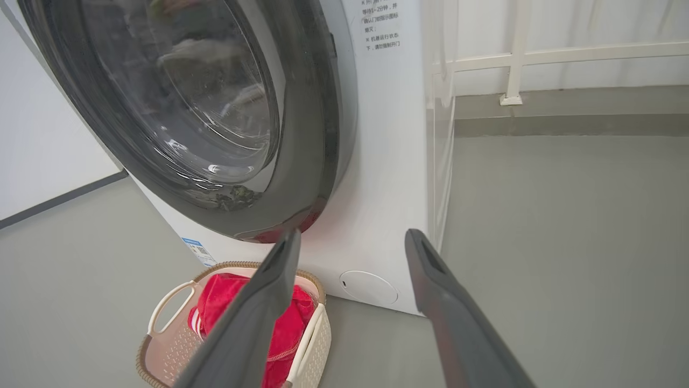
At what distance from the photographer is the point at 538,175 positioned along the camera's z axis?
677 mm

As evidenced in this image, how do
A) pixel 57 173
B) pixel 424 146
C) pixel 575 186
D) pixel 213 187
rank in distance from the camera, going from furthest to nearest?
pixel 57 173 → pixel 575 186 → pixel 213 187 → pixel 424 146

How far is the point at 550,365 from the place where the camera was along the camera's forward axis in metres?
0.351

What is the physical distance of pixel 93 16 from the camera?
312 mm

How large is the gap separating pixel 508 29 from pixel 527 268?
0.692 meters

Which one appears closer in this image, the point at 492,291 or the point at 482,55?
the point at 492,291

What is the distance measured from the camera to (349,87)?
0.737 ft

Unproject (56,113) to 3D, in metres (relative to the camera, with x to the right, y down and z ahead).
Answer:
(-1.171, -0.317, 1.000)

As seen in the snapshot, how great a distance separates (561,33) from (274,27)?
36.23 inches

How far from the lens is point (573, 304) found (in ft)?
1.342

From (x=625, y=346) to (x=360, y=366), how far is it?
1.250ft

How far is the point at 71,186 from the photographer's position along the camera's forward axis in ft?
3.648

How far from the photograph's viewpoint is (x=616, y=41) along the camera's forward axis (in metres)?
0.693

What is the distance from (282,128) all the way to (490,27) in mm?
831

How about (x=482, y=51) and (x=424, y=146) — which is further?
(x=482, y=51)

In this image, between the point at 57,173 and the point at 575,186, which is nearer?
the point at 575,186

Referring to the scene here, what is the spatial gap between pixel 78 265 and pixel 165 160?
73.9cm

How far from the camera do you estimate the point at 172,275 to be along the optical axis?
0.684 m

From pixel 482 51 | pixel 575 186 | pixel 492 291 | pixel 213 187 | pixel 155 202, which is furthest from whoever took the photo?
pixel 482 51

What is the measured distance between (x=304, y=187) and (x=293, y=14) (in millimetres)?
162

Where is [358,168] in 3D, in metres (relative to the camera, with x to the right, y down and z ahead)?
(0.016, -0.026, 0.293)

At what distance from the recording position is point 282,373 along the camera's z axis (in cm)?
37.0

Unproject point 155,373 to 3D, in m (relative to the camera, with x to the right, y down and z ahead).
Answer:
(-0.284, 0.272, 0.377)
